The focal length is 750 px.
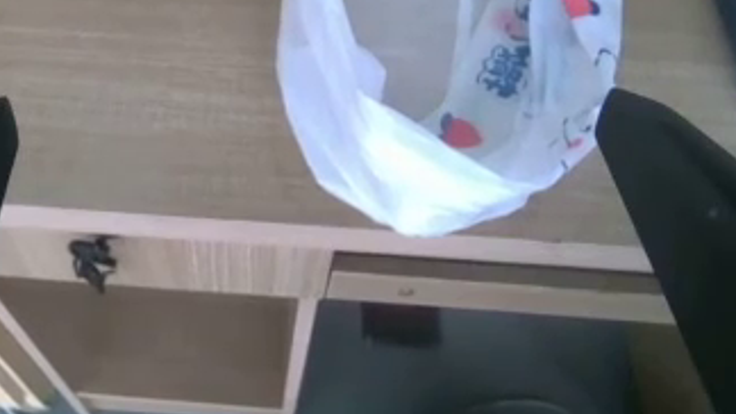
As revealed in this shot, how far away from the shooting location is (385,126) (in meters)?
0.35

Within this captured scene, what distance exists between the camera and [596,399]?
1.17m

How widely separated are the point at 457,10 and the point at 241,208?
0.21m

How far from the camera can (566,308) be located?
0.58 meters

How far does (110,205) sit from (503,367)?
861mm

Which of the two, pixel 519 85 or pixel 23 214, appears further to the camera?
pixel 519 85

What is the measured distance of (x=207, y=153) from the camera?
437mm

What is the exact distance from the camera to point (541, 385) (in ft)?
3.82

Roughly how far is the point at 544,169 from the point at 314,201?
0.12 m

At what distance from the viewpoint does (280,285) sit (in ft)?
1.78

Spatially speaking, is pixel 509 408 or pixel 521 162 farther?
pixel 509 408

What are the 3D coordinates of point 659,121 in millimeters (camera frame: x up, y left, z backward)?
(13, -43, -121)

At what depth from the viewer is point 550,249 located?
449 millimetres

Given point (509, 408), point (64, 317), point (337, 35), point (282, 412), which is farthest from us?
point (509, 408)

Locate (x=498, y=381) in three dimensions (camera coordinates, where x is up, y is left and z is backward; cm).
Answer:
(-25.0, -18.0, -115.8)

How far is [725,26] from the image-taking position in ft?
1.78

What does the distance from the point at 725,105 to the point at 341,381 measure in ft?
2.40

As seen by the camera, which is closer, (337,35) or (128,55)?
(337,35)

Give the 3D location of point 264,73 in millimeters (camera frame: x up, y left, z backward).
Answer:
(85, 67, -473)

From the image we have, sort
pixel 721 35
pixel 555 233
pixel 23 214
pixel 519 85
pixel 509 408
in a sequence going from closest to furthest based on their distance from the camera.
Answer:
pixel 23 214, pixel 555 233, pixel 519 85, pixel 721 35, pixel 509 408

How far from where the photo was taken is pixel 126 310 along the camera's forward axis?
990mm

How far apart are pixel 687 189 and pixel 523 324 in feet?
3.70

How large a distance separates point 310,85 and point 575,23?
0.17 meters
